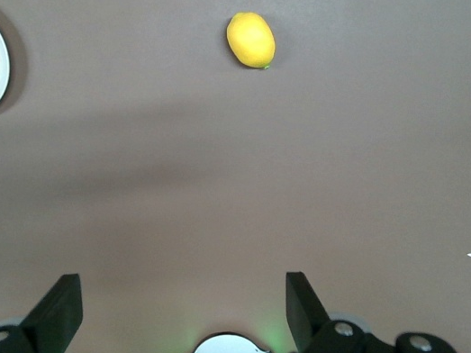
Prompt: Would the lemon seen at <250, 37> go between two walls 100 mm apart?
Response: Yep

Prompt: I'd like the distance from the camera to the lemon seen at <250, 37>. [mm]
Response: 501 mm

